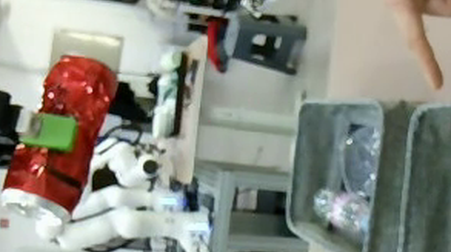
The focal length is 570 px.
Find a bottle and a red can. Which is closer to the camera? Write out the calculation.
Bottle: at (340, 209), depth ≈ 84.5 cm
Red can: at (46, 179), depth ≈ 37.6 cm
Comparison: 37.6 < 84.5
Closer to the camera: red can
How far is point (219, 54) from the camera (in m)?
3.90
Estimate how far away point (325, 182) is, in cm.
97.5
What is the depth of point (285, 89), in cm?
412.3
